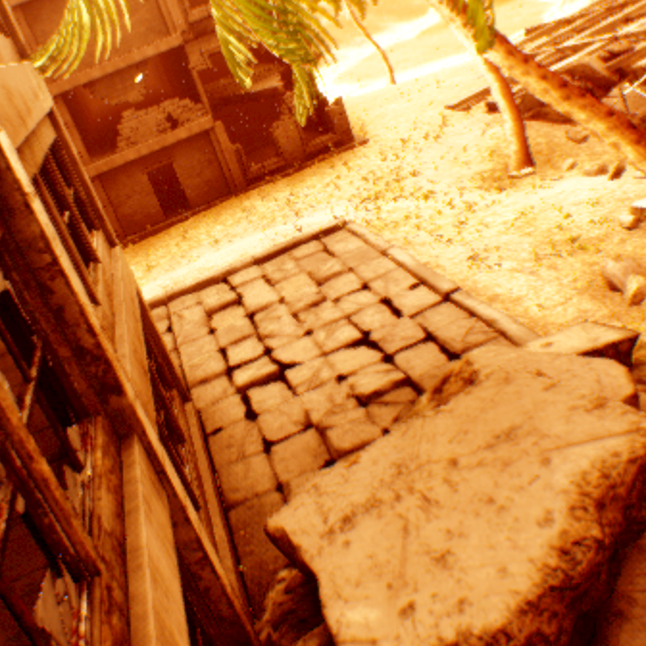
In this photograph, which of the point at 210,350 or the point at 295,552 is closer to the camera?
the point at 295,552

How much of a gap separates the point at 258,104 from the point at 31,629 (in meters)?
31.9

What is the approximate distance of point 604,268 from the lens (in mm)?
10982

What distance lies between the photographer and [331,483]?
20.6ft

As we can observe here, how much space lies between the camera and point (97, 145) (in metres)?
24.4

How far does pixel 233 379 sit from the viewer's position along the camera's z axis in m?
11.6

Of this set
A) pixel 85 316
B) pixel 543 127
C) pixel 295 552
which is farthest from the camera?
pixel 543 127

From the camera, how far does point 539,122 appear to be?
18.5 meters

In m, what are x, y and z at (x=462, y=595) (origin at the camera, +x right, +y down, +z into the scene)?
(0.90, 1.82, 4.82)

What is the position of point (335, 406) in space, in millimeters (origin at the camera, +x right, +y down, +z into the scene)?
(115, 1237, 10157)

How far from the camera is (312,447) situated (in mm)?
9567

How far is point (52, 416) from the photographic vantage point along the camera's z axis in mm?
3694

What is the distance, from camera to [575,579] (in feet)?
15.2

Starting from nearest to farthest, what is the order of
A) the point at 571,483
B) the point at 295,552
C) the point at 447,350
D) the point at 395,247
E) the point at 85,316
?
the point at 85,316 → the point at 571,483 → the point at 295,552 → the point at 447,350 → the point at 395,247

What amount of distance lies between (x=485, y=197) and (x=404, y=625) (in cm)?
1264

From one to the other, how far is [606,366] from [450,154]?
13142mm

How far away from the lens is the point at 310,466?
364 inches

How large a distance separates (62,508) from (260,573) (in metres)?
5.29

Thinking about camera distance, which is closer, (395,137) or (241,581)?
(241,581)

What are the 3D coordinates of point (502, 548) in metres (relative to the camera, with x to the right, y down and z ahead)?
(1.20, 1.53, 4.90)

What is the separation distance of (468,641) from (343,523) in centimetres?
150

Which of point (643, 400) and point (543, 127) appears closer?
point (643, 400)

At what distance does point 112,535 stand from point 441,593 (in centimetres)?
243
